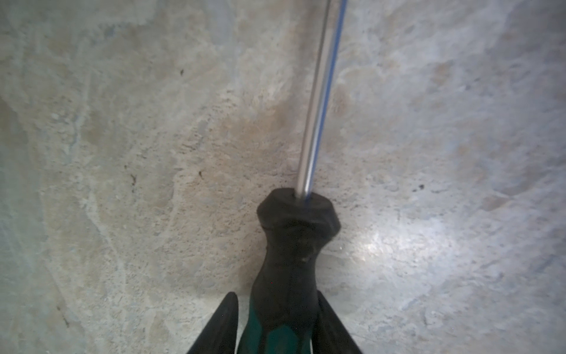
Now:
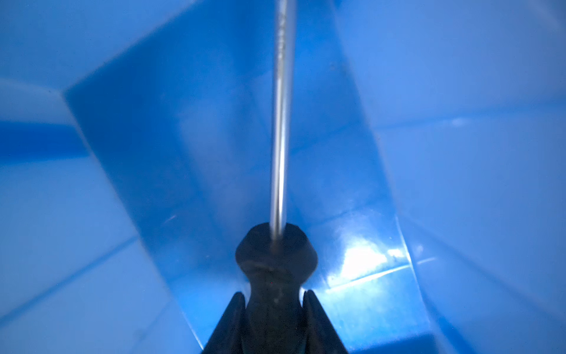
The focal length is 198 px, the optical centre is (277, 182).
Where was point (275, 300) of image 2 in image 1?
moved
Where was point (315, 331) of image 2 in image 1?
on the gripper
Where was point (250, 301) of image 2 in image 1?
on the gripper
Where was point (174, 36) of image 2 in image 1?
out of view
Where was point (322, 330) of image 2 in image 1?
on the gripper
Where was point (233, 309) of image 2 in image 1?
on the gripper
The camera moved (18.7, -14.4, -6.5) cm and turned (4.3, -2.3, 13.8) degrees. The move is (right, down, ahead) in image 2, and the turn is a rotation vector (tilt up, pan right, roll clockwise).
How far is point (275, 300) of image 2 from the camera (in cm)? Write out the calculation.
Same point in image 1: it moved, so can't triangulate
Estimated depth ≈ 7.1 cm
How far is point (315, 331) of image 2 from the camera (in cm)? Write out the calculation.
Same point in image 1: it moves with the camera, so can't triangulate
Estimated depth ≈ 6.2 cm
